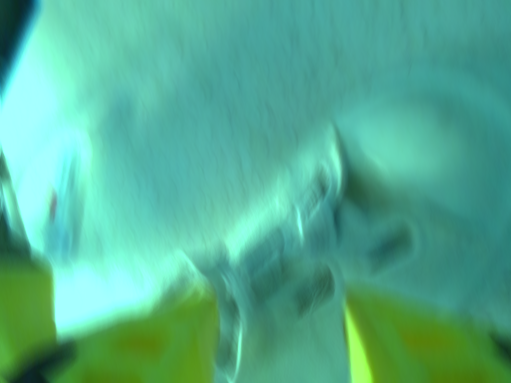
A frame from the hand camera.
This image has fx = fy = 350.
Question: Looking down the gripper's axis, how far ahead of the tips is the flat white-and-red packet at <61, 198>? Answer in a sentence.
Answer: In the pointing direction, the distance still to close between the jaws and the flat white-and-red packet at <61, 198> is 22.3 cm.

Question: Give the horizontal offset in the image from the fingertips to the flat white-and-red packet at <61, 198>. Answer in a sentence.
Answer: The left/right gap between the gripper fingers and the flat white-and-red packet at <61, 198> measures 21.1 cm to the left.

